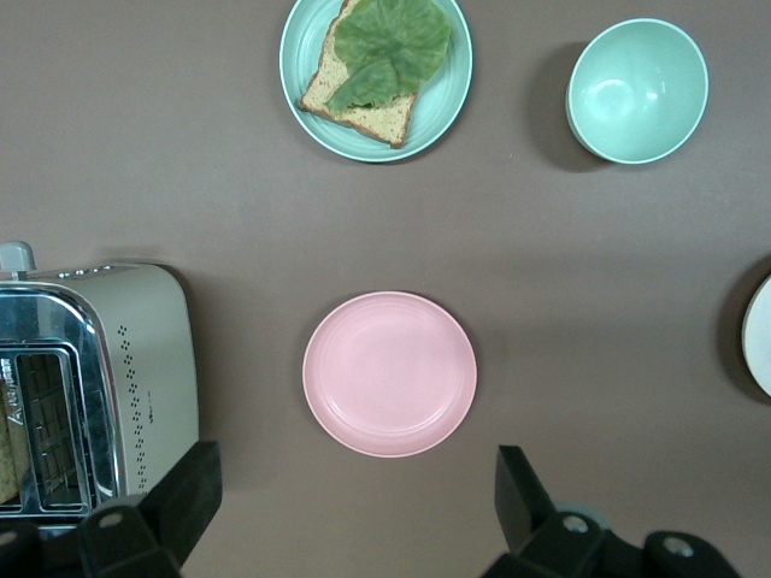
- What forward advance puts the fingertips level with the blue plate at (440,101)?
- Looks like 35.4 centimeters.
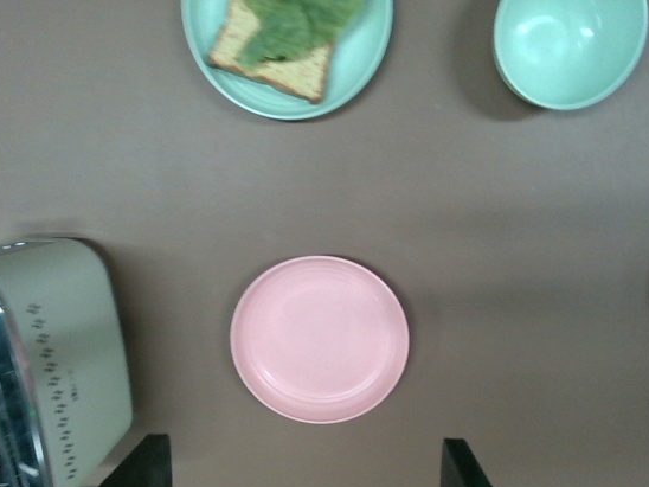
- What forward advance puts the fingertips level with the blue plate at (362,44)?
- Looks like 31.4 centimeters.
